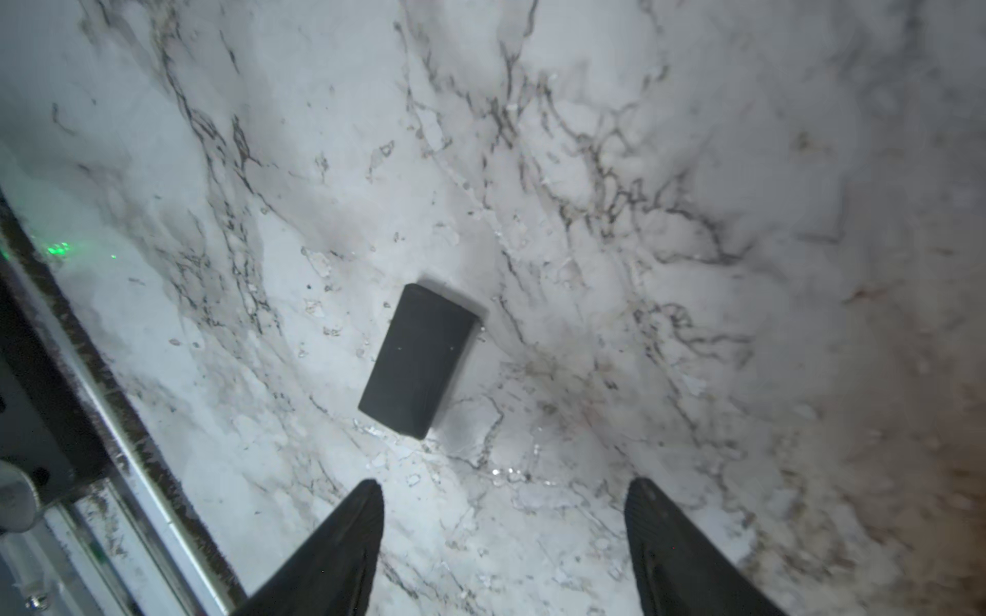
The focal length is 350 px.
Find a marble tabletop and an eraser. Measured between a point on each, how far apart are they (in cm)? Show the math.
Marble tabletop: pixel (694, 159), depth: about 10.2 cm
Eraser: pixel (419, 360), depth: about 11.2 cm
Offset in the image plane: about 10.1 cm
Depth offset = 11.2 - 10.2 = 1.0 cm
Straight-line distance = sqrt(offset in the image plane^2 + depth offset^2) = sqrt(10.1^2 + 1.0^2) = 10.1 cm
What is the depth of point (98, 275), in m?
0.14
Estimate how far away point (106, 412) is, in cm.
14.1
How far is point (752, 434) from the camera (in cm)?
11.0
